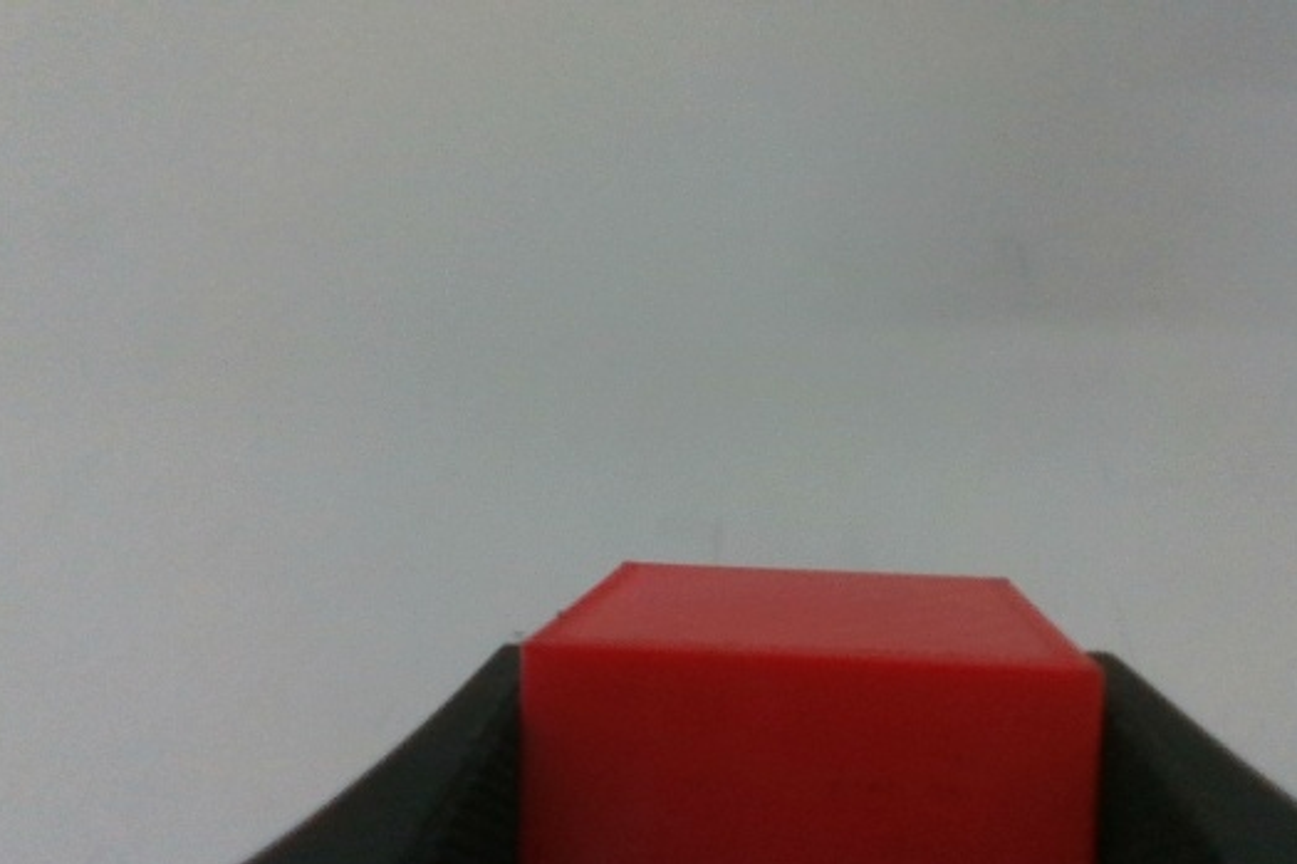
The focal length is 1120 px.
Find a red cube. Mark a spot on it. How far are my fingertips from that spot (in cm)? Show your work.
Where the fingertips would meet: pixel (795, 741), depth ≈ 11.9 cm
Red cube: pixel (813, 731), depth ≈ 10.4 cm
Ahead = object depth - fingertip depth = 10.4 - 11.9 = -1.5 cm
Right of the fingertips ≈ 0.1 cm
Down from the fingertips ≈ -0.5 cm
Straight-line distance = √(ahead² + right² + down²) = √((-1.5)² + 0.1² + (-0.5)²) = 1.6 cm
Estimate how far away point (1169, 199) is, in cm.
28.7
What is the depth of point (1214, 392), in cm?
28.3
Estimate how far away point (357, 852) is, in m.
0.077
